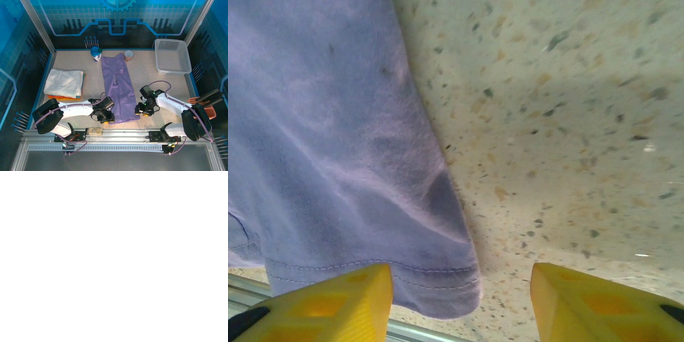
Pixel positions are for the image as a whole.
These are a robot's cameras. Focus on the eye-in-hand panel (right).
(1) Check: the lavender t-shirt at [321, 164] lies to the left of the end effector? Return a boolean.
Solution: true
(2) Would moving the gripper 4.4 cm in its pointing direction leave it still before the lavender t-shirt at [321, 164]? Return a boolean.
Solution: false
